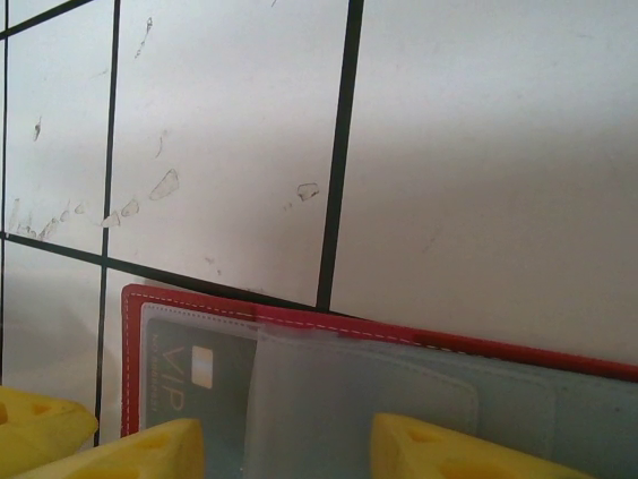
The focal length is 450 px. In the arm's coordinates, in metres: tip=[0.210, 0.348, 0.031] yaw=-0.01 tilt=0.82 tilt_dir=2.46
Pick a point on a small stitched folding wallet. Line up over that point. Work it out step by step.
Small stitched folding wallet: at (284, 386)
Going straight down, the gripper lands at: (325, 422)
Offset right in the picture ≈ -0.011 m
Offset up in the picture ≈ 0.007 m
Picture right, in the arm's axes = (cos(yaw), sin(yaw)) = (cos(-0.01), sin(-0.01)) = (1.000, -0.010)
Picture up, in the arm's axes = (-sin(yaw), cos(yaw)) = (0.010, 1.000)
Move = offset right × picture right + offset up × picture up = -0.011 × (1.000, -0.010) + 0.007 × (0.010, 1.000) = (-0.011, 0.007) m
New position = tip + move = (0.210, 0.348) + (-0.011, 0.007) = (0.199, 0.355) m
Length of the move = √((-0.011)² + 0.007²) = 0.013 m
Lined up before the move (within 0.02 m)? 0.013 < 0.02, so yes
